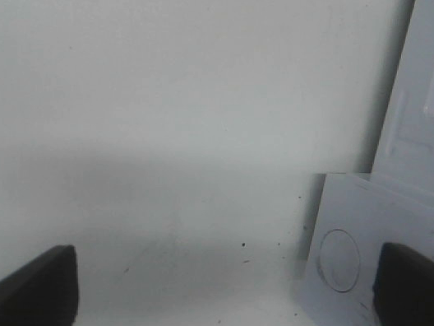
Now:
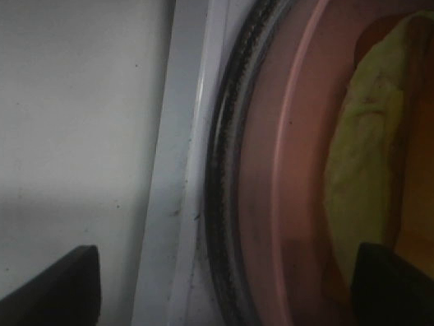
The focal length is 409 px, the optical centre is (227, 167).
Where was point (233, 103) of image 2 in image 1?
out of view
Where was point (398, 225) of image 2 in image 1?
out of view
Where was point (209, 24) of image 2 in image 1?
out of view
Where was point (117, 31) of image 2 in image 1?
out of view
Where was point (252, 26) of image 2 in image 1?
out of view
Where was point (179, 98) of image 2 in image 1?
out of view
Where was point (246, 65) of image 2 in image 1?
out of view
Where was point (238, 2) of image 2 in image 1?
out of view
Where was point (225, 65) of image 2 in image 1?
out of view
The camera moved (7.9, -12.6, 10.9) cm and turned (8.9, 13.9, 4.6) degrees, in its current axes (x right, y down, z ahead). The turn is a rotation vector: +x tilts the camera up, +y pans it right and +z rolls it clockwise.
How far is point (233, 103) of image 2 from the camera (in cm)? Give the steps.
Same point in image 1: out of view, so can't triangulate
Estimated depth ≈ 14.8 cm
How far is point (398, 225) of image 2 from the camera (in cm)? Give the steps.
Same point in image 1: out of view, so can't triangulate
Estimated depth ≈ 17.3 cm
